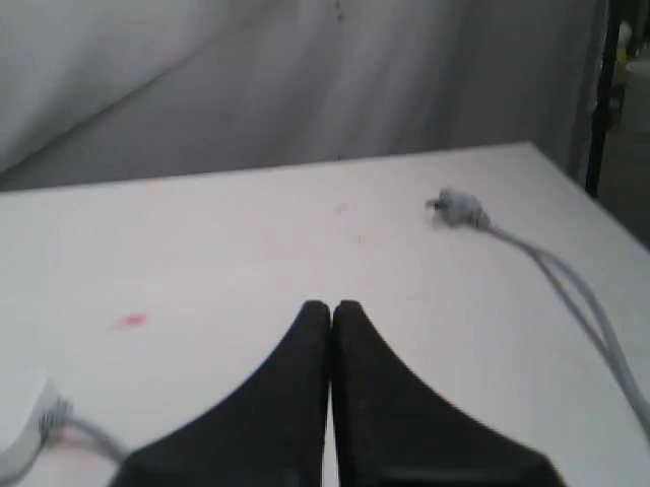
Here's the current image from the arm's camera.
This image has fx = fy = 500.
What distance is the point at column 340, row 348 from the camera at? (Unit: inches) 3.7 inches.
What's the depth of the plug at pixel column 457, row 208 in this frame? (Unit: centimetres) 52.1 centimetres.
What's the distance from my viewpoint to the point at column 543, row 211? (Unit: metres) 0.540 metres.
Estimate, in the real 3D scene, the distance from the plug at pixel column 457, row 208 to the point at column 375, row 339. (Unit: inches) 17.6 inches.
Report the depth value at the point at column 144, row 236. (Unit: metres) 0.558 metres.
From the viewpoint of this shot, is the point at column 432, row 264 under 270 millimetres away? No.
